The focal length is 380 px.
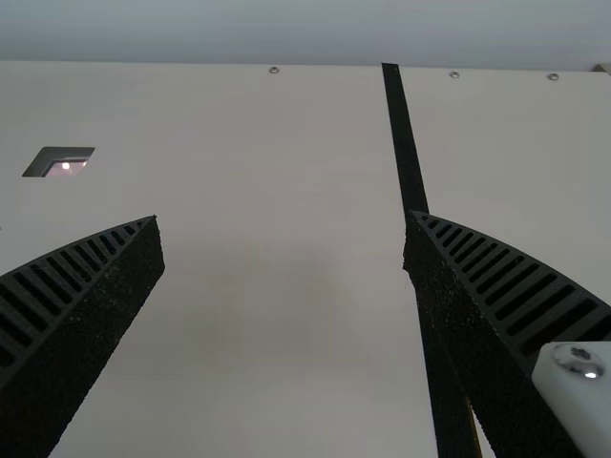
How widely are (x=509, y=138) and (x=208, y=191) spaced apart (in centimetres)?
35.6

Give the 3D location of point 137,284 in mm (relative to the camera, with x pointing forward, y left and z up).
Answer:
(107, 48, -16)

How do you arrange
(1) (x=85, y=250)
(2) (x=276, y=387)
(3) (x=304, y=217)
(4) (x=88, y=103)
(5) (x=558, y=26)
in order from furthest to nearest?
1. (5) (x=558, y=26)
2. (4) (x=88, y=103)
3. (3) (x=304, y=217)
4. (2) (x=276, y=387)
5. (1) (x=85, y=250)

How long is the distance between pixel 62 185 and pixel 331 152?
0.292 metres

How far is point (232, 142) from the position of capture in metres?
0.437

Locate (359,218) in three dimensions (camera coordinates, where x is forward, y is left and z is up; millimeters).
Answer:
(367, -52, 10)

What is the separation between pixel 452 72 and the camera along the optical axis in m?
0.536

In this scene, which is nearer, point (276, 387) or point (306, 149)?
point (276, 387)

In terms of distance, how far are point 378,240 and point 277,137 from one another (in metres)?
0.183

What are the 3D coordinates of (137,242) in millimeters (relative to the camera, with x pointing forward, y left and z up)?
(107, 48, -4)

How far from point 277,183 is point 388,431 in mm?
250

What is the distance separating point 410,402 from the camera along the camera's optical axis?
26.0cm

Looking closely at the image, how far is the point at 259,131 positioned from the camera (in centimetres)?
45.2

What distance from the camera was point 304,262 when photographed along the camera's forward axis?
0.335 meters

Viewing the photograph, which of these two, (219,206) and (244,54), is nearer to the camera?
(219,206)

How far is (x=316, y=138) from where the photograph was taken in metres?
0.443

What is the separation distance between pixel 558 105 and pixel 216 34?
495 millimetres

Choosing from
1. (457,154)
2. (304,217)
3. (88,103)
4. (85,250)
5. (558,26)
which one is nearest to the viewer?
(85,250)

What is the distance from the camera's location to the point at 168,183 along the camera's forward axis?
395 mm

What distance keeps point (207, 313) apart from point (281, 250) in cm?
8.5

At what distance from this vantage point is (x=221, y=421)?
25.3cm

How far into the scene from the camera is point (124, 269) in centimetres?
10.0

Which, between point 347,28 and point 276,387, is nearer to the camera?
point 276,387
